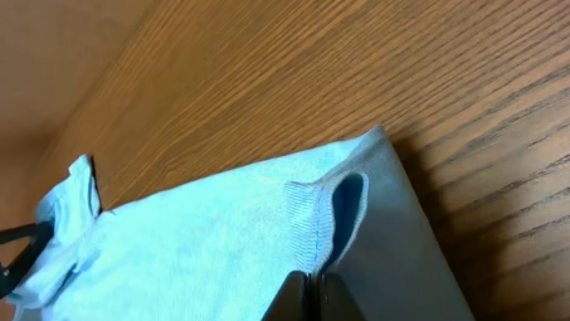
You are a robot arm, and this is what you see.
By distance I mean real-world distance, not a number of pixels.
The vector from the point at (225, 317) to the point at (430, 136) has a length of 178 mm.
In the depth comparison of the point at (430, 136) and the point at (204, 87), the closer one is the point at (430, 136).
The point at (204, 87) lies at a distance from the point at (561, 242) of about 254 mm.
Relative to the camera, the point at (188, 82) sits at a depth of 335 mm.
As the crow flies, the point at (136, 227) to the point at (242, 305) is 151 mm.
